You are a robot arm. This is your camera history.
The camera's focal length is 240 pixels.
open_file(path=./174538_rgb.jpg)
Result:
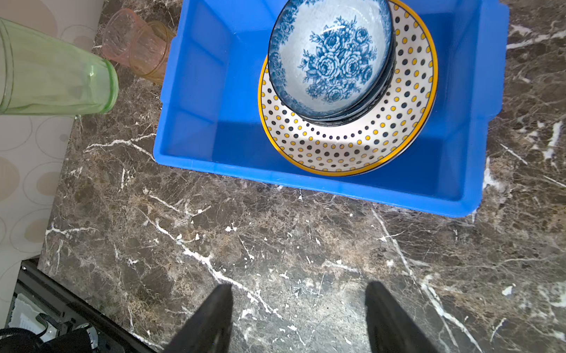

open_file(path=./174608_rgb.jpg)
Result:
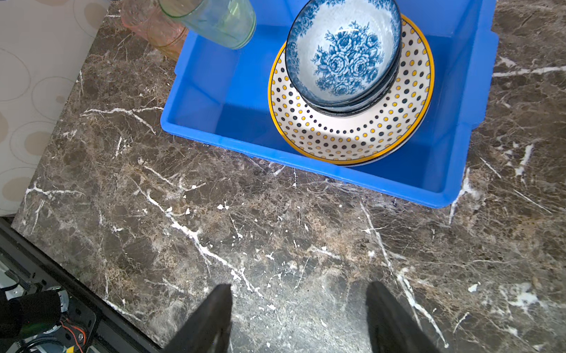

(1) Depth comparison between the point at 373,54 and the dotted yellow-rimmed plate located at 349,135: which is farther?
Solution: The dotted yellow-rimmed plate located at 349,135.
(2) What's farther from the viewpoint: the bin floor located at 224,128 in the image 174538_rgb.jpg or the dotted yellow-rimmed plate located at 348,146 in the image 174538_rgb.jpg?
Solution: The bin floor.
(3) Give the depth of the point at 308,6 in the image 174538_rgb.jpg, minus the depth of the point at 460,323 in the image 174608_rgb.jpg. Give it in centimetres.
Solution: -4.2 centimetres.
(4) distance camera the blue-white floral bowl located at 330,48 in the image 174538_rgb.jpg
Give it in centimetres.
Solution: 24.1 centimetres.
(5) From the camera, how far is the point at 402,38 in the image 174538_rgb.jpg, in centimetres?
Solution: 24.6 centimetres.
